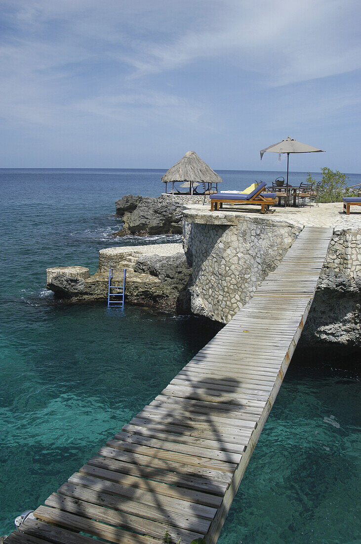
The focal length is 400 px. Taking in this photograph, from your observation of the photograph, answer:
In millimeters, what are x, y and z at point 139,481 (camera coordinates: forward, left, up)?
(3172, 327, -1666)

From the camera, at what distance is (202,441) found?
3562 millimetres

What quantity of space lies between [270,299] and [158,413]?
3.41 metres

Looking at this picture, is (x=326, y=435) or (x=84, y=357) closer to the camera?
(x=326, y=435)

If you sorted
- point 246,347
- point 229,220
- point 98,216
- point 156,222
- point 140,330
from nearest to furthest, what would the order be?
point 246,347 < point 229,220 < point 140,330 < point 156,222 < point 98,216

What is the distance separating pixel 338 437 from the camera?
7.60 metres

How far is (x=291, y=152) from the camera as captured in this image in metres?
12.7

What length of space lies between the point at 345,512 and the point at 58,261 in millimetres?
18278

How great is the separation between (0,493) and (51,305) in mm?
8722

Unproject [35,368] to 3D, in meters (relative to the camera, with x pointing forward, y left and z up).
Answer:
(10.09, 3.67, -2.43)

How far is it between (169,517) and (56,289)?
518 inches

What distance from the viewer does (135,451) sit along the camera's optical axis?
11.7 feet

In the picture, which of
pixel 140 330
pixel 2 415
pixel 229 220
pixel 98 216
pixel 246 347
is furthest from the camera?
pixel 98 216

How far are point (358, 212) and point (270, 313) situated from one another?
22.5 feet

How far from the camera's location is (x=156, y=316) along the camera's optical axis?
13.6m

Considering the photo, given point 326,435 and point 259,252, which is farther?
point 259,252

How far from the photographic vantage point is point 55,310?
14.1 meters

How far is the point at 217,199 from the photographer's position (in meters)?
10.9

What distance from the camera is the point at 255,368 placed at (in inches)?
185

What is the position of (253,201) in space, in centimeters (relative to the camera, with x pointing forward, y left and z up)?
(1076, -198, 192)

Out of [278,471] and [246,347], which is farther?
[278,471]

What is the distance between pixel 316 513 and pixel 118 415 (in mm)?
4097

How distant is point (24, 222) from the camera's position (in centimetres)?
3622
